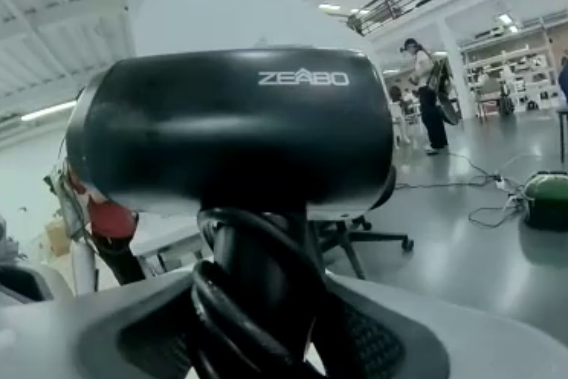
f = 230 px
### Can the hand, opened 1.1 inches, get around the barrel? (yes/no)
no

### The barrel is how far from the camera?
3.3 inches

